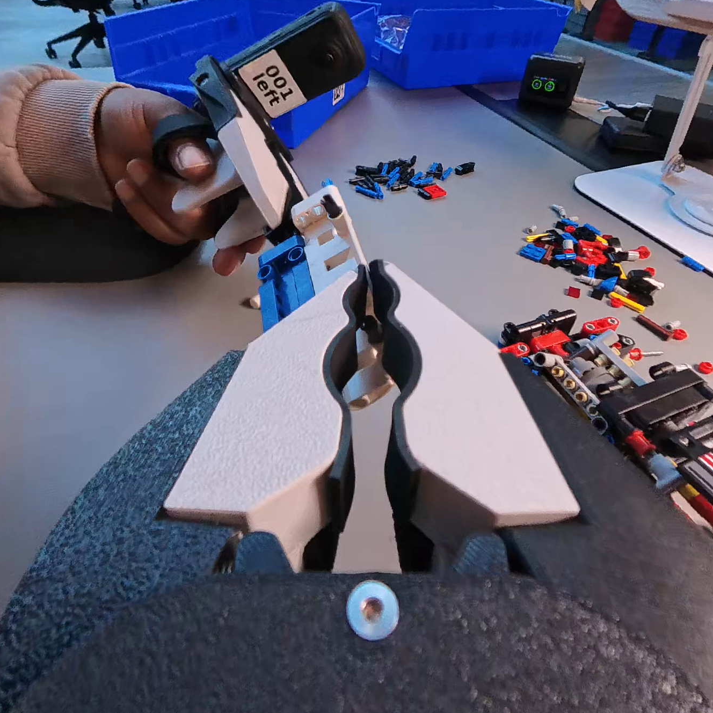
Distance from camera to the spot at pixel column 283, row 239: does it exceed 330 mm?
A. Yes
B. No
B
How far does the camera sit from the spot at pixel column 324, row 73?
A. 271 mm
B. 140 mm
A
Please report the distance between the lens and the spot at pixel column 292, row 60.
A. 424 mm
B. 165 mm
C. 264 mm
C
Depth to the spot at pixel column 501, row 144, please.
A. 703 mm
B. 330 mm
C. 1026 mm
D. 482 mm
D
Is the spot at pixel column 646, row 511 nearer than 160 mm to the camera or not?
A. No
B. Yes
B
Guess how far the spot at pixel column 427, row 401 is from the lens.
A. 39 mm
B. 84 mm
B
